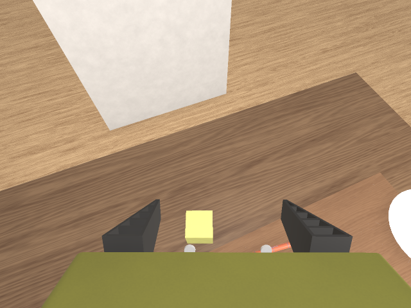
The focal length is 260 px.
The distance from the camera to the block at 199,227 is 0.4 meters.
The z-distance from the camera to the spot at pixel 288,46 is 2.1 meters.
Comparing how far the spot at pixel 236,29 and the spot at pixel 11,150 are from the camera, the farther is the spot at pixel 236,29.
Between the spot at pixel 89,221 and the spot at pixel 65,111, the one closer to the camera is the spot at pixel 89,221.
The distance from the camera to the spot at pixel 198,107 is 1.8 meters.
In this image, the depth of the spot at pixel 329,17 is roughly 2.2 meters.
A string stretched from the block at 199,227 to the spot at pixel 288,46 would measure 2.0 meters.
